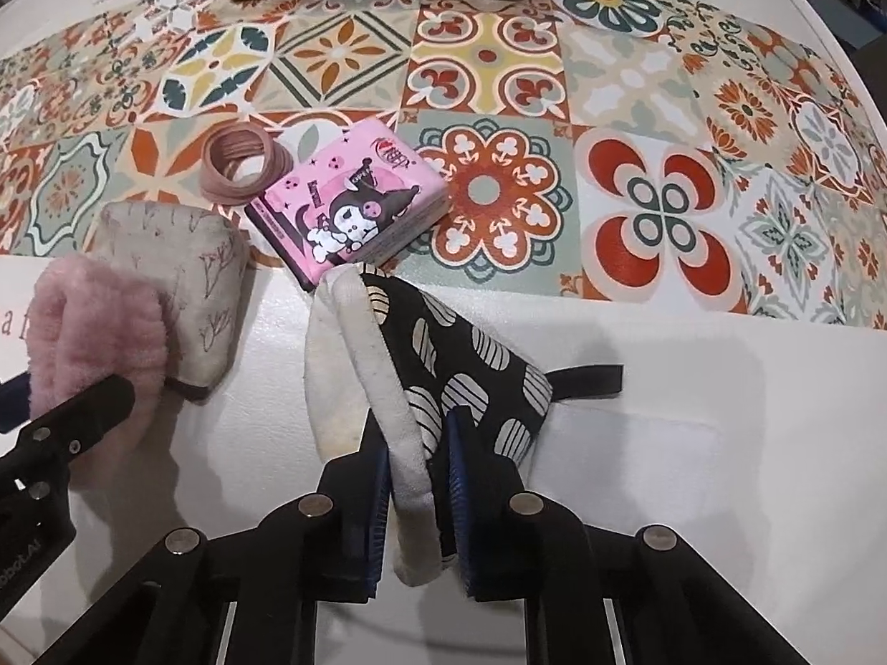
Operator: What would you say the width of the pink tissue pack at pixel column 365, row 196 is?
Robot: 6.7 centimeters or so.
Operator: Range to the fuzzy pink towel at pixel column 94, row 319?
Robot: The depth is 12.7 centimeters.
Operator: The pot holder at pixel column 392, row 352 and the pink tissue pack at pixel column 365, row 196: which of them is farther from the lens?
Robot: The pink tissue pack, I'd say.
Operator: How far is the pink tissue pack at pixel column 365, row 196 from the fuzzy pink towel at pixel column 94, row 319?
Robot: It's about 11.3 centimeters.
